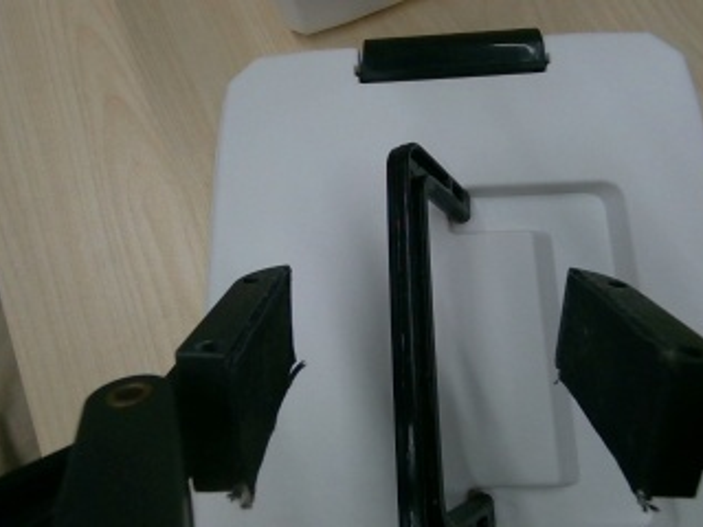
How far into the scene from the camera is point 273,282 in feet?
0.30

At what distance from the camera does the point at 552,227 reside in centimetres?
16.0

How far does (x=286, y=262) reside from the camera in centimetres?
16.5

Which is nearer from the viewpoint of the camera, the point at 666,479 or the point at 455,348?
the point at 666,479

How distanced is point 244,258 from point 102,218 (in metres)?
0.08

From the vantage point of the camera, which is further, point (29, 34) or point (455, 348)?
point (29, 34)

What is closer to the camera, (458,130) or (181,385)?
(181,385)

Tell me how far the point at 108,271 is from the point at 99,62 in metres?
0.10

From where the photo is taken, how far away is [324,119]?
0.579 ft

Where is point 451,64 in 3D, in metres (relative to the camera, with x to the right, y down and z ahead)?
(0.037, -0.074, 0.175)

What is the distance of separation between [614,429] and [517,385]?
66 millimetres

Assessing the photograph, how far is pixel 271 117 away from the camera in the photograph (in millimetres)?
179

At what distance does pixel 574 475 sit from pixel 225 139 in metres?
0.16

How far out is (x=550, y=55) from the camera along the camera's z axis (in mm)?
172

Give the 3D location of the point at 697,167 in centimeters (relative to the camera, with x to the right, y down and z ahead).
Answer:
(11.7, -3.2, 15.4)

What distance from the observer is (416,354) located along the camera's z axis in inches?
4.31

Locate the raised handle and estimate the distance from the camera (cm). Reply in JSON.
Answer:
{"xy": [411, 330], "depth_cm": 11.1}

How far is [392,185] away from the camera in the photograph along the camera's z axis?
123mm
